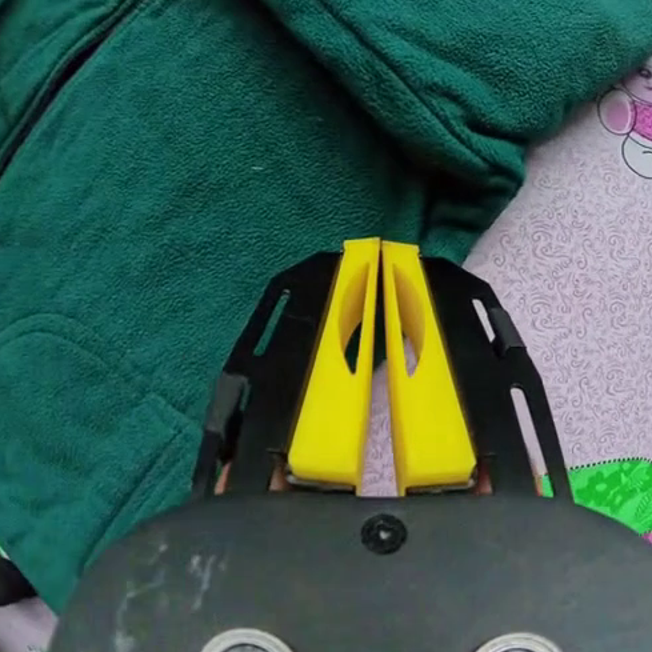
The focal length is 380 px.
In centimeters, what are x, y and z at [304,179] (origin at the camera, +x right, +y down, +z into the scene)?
(-1.2, -7.1, 17.4)

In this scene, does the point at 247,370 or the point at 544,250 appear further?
the point at 544,250

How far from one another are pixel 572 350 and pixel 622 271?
56mm

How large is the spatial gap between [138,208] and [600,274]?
0.853 ft

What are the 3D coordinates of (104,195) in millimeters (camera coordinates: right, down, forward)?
(-128, -67, 186)

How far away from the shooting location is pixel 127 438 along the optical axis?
0.619 ft

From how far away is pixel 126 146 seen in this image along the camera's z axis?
0.183 meters

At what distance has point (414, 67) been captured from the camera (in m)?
0.136

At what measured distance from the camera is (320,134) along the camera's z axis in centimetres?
17.2

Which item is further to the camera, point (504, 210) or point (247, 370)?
point (504, 210)

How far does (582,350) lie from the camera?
0.179 m

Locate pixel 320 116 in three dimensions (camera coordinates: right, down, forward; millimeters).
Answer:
(-5, -105, 171)

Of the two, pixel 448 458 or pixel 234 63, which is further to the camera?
pixel 234 63

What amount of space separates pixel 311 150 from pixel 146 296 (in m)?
0.114

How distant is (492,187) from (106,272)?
0.206 metres

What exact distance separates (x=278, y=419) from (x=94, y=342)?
0.166m

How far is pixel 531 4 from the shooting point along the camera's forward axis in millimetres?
124

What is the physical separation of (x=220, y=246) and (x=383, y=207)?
8.3 cm

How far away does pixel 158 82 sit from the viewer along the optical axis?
17.8 cm

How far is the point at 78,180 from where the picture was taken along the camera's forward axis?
0.187 metres

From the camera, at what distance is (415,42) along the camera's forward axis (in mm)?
135
